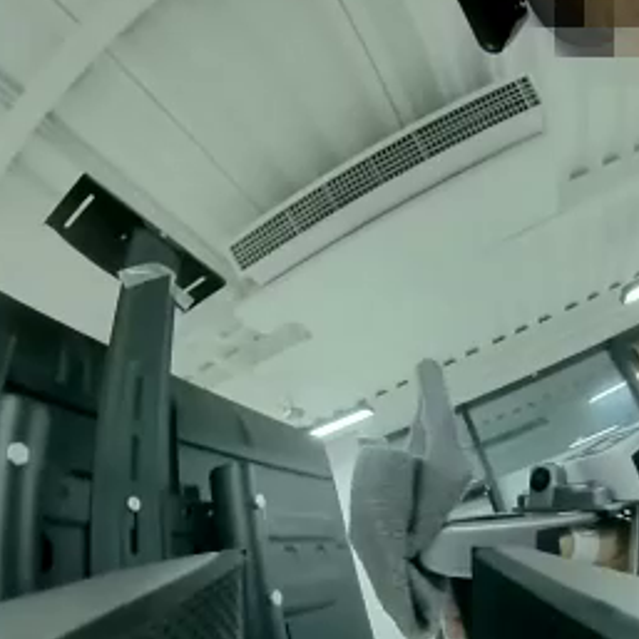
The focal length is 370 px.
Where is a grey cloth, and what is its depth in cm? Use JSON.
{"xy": [409, 488], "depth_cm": 16.6}
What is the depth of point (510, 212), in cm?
162.7
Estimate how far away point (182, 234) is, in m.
1.664
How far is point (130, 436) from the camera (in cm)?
30.4
